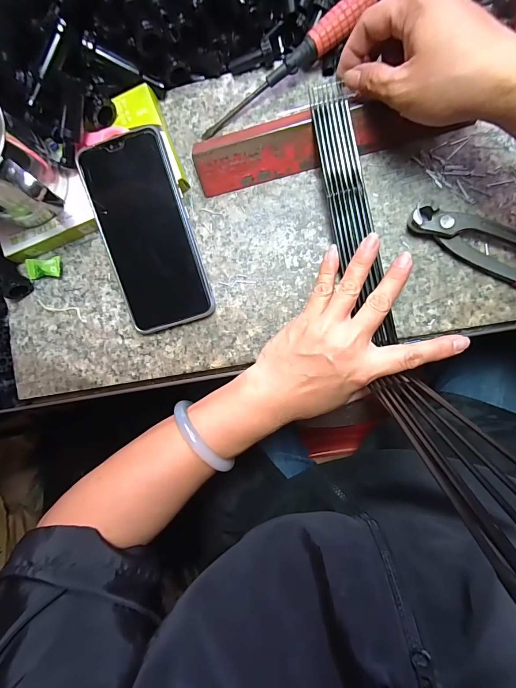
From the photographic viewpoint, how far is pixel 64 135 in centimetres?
27.9

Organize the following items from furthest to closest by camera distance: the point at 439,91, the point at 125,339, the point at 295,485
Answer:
the point at 295,485 → the point at 125,339 → the point at 439,91

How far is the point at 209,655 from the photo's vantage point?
0.19m

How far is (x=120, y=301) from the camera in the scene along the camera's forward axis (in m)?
0.32

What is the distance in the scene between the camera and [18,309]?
1.081 feet

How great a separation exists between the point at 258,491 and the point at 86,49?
46.8 centimetres

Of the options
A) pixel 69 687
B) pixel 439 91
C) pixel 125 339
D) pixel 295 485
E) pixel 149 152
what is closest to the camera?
pixel 69 687

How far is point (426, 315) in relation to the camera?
0.931 feet

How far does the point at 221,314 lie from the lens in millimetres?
303

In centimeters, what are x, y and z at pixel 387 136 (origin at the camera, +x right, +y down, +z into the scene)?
(10.6, -17.0, 28.1)

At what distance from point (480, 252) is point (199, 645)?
336 millimetres

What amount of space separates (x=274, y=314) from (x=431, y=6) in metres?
0.22

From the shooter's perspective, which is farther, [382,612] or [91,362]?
[91,362]

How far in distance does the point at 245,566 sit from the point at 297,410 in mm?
121

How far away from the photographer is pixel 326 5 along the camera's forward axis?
0.28 metres

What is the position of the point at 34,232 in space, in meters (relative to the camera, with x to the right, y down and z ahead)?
(-0.203, -0.101, 0.310)

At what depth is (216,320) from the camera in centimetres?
30.4

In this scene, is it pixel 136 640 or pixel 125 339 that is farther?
pixel 125 339

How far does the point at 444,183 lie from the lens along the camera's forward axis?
0.28 meters

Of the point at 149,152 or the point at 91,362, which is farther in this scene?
the point at 91,362

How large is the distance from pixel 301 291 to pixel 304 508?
25.5cm

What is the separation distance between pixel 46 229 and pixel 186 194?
12.9cm

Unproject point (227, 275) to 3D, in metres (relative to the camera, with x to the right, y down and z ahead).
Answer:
(-0.027, -0.061, 0.304)
